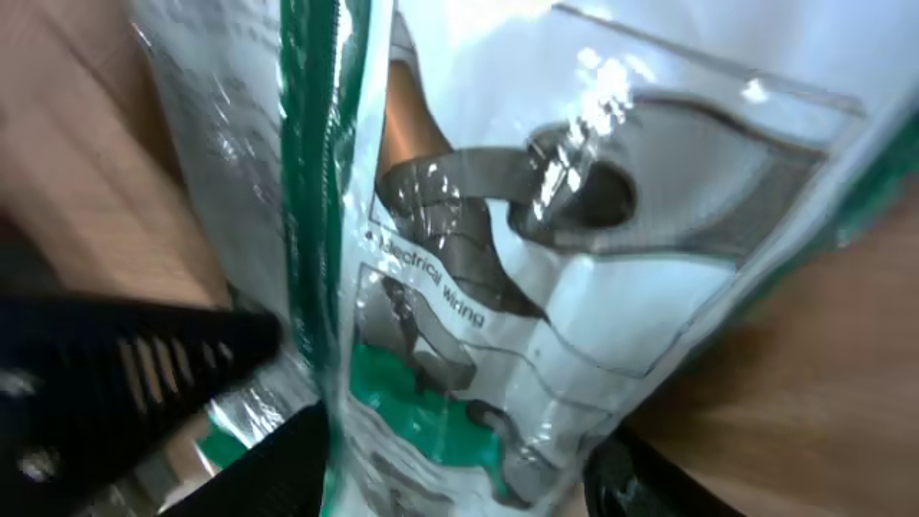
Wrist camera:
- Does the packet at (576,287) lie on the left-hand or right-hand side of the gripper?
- Right
